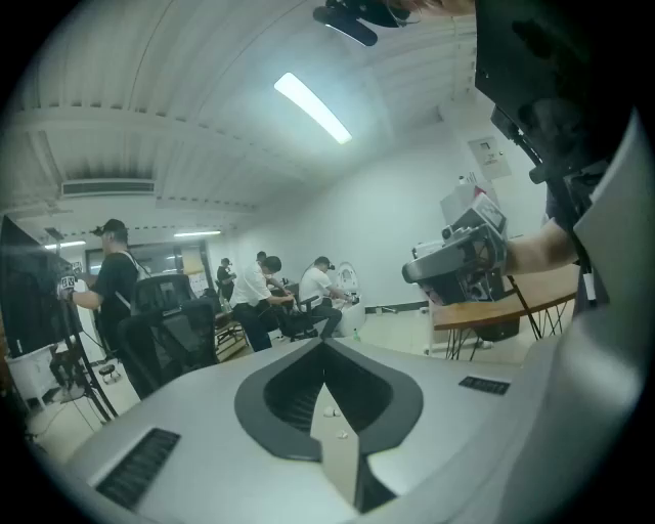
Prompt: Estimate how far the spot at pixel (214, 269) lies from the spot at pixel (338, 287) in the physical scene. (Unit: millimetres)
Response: about 3967 millimetres

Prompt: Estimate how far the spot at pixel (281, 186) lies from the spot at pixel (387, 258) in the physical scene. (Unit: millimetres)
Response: about 2727 millimetres

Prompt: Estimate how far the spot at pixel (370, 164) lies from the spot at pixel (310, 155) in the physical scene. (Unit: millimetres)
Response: about 1051 millimetres

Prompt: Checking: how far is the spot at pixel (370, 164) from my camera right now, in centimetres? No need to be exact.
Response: about 227 centimetres

